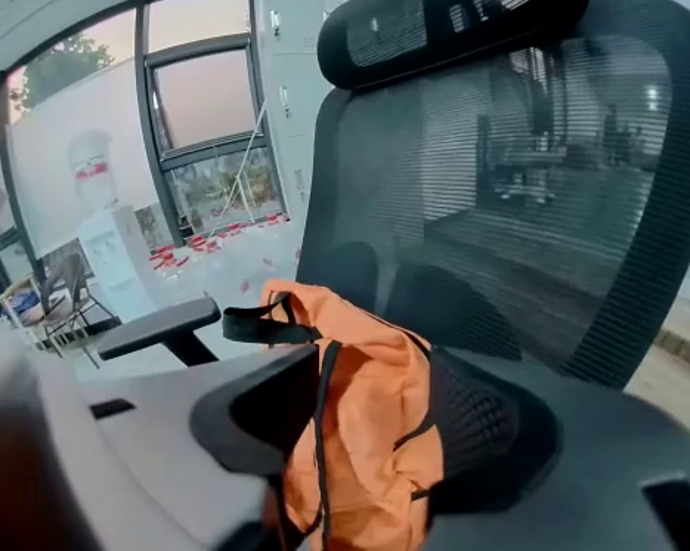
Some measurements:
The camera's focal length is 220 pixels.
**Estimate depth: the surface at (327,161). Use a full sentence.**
The range from the camera to the surface at (327,161) is 37.4 cm.

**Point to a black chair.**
(569,206)

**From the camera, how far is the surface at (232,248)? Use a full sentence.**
The camera's distance to the surface at (232,248) comes out to 128.6 cm.

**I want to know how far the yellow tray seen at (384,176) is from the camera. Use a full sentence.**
I don't see a yellow tray.

